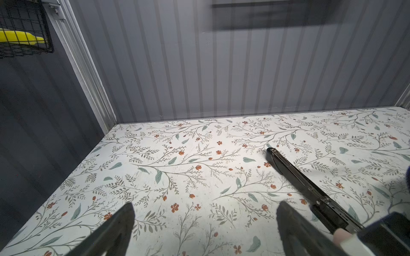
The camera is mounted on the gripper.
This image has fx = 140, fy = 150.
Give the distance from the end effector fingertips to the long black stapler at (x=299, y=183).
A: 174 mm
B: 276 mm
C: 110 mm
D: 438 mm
B
